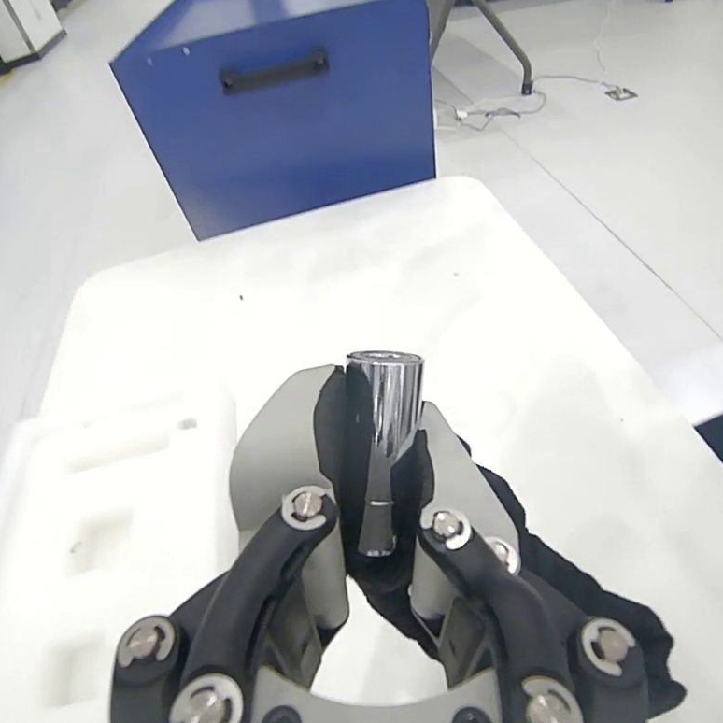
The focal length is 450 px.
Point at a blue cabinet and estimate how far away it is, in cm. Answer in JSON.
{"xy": [277, 127], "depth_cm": 60.5}
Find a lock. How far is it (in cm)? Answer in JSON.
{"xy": [381, 458], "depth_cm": 10.6}
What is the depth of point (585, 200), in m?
1.630
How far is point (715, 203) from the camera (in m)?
1.531
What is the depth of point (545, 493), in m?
0.343
